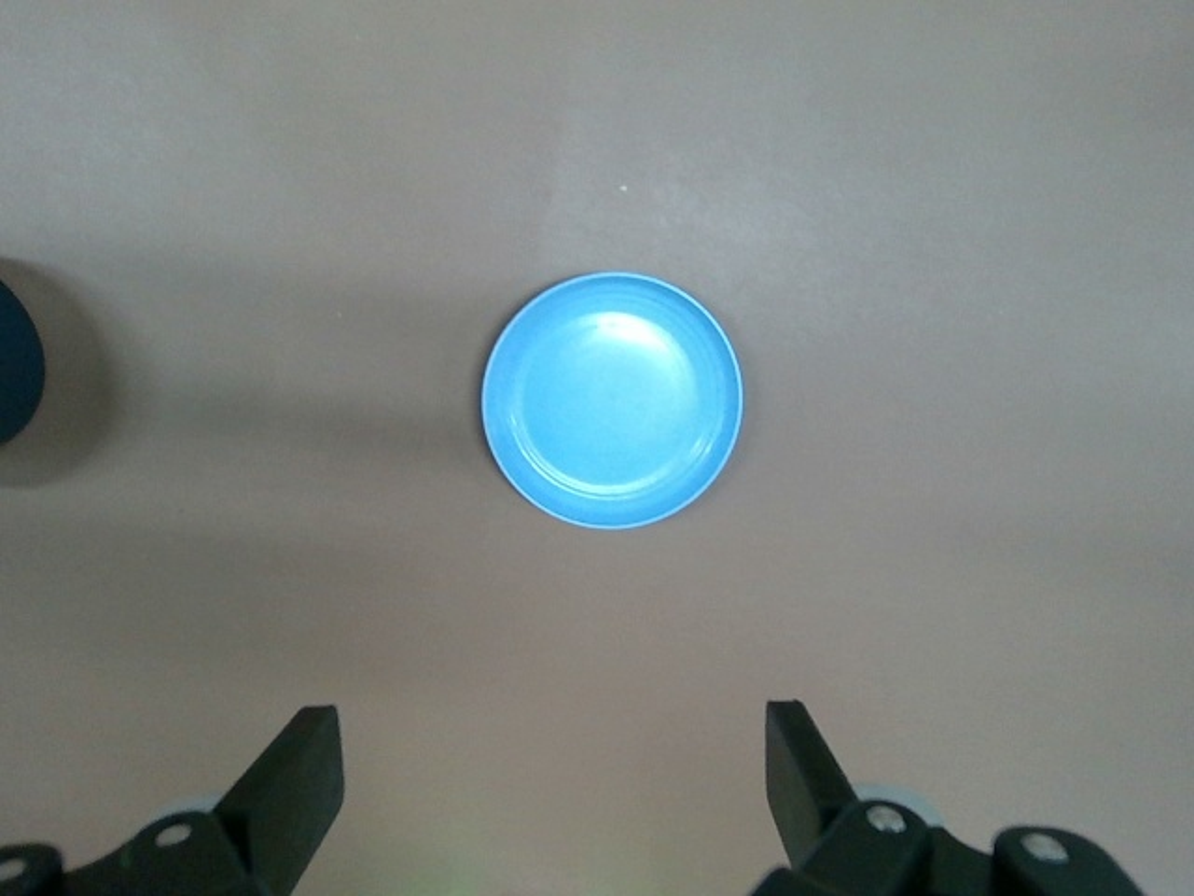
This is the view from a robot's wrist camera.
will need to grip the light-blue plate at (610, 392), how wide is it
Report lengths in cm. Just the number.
19.7
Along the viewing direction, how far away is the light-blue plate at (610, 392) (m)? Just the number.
0.558
